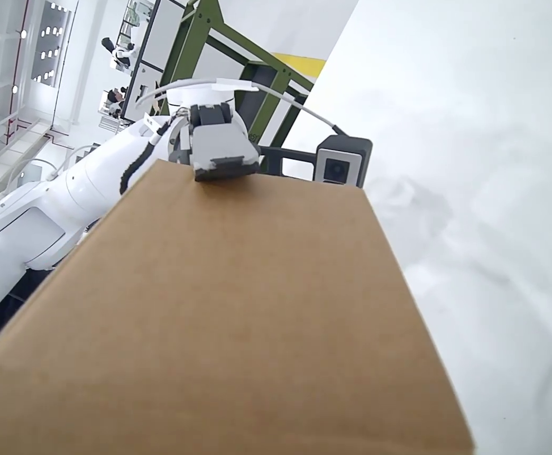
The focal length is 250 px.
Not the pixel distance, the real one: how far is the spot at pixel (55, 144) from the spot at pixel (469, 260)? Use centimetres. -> Straight line: 659.5 centimetres.
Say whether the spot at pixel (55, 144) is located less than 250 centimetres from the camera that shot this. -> no
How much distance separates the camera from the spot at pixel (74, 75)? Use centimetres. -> The camera is 443.4 centimetres from the spot at pixel (74, 75).
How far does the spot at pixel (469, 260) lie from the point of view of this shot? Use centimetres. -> The depth is 24.3 centimetres.
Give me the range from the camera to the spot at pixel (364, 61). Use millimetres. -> Its depth is about 373 millimetres.
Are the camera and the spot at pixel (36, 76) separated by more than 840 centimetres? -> no
